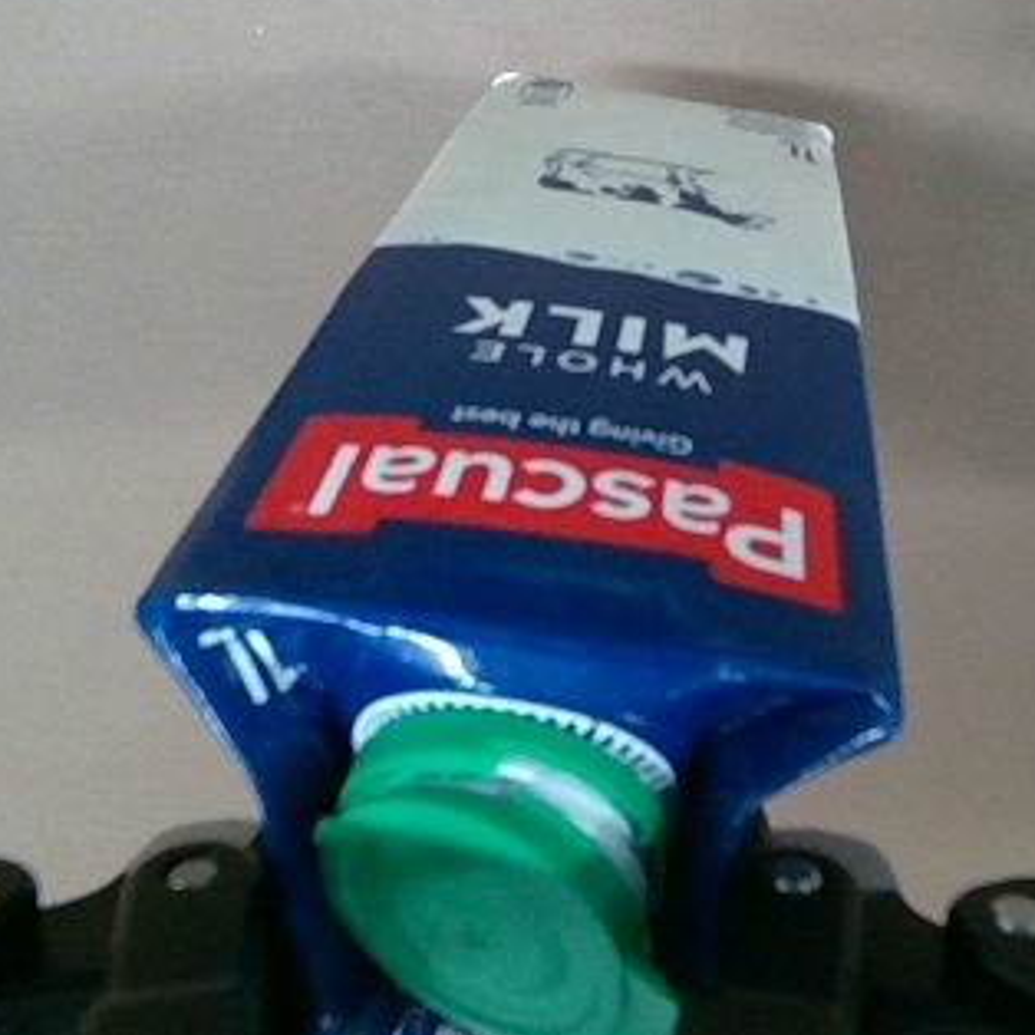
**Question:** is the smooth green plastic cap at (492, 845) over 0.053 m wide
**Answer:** no

